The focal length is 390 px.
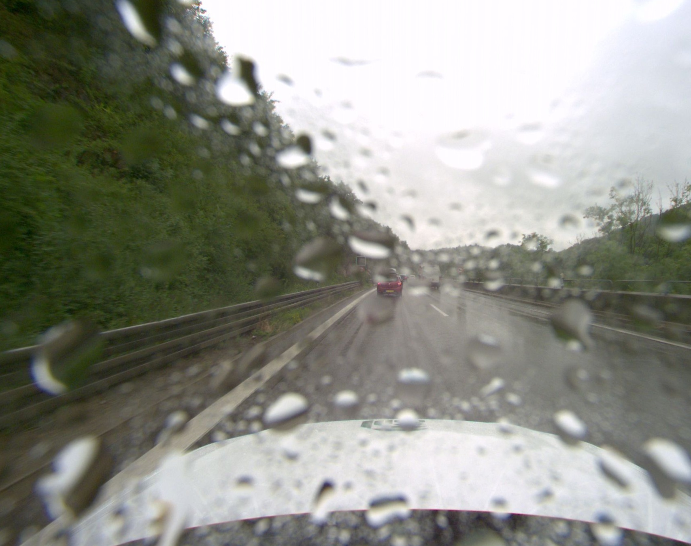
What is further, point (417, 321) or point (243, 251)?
point (243, 251)

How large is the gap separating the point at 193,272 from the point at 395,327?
17.0 meters

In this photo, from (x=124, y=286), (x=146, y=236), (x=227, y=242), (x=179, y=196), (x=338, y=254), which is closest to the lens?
(x=124, y=286)

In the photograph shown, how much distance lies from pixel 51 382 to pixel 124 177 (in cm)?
961

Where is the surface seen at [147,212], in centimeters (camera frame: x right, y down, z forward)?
(-496, -151, 1059)

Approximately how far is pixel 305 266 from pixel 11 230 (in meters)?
21.1

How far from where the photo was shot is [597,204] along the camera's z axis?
31743mm

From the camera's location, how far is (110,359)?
4.99 metres

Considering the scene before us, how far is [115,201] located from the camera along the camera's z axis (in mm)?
9618

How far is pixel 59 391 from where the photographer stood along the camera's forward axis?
420 centimetres

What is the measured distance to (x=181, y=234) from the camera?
1088cm

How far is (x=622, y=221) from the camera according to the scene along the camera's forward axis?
26.7 m

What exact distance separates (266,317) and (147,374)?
4010 mm

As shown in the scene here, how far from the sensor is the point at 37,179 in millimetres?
7032

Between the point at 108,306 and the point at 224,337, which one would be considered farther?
the point at 224,337

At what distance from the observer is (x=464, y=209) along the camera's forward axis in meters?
45.9

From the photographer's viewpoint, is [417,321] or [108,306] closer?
[108,306]

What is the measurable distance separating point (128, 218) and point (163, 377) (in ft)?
16.3

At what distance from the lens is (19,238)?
254 inches

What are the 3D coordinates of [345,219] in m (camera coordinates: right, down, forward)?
(0.29, -6.22, 46.66)

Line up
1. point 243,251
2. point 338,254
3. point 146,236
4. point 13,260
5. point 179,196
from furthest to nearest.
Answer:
point 338,254
point 243,251
point 179,196
point 146,236
point 13,260

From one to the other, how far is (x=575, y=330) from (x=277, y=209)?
16.8 metres

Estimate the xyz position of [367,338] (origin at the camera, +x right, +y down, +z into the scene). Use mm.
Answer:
(2824, 7656, 46381)
